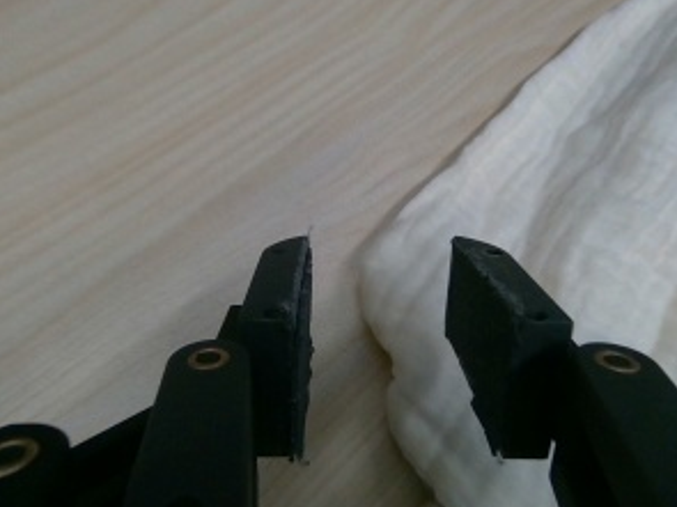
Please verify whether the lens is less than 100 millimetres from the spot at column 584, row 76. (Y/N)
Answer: N
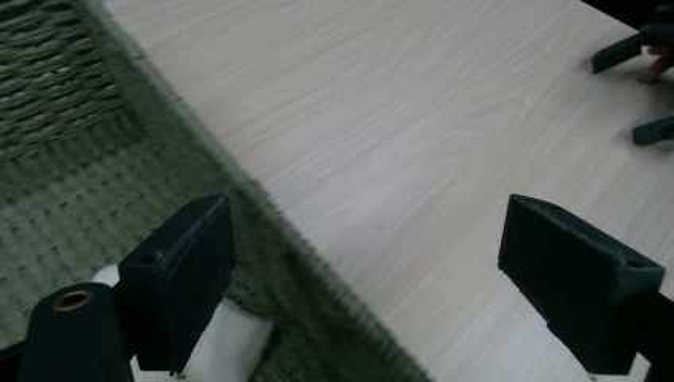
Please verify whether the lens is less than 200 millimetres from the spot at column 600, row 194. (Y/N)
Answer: N
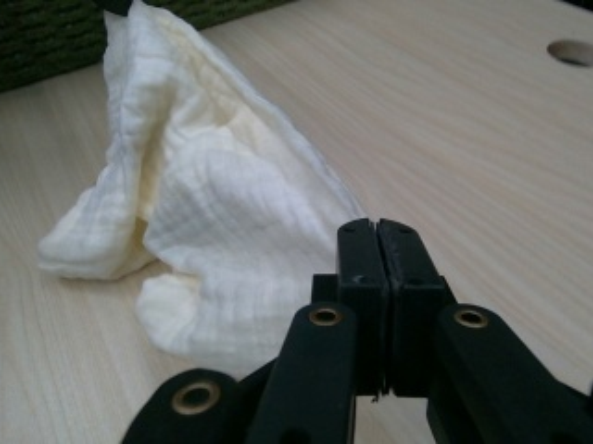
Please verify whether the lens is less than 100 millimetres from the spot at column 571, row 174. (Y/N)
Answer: N
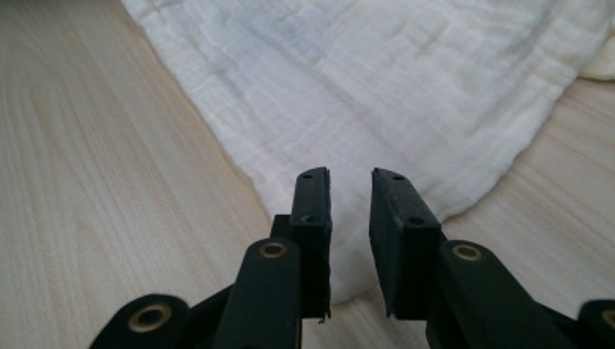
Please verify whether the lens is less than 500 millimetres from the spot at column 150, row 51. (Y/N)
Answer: Y
